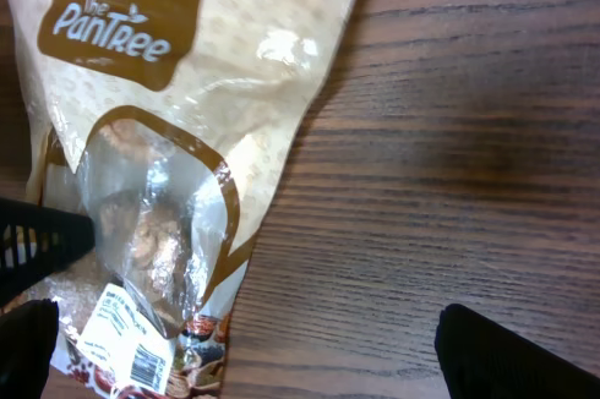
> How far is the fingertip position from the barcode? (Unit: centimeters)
The gap is 10.6 cm.
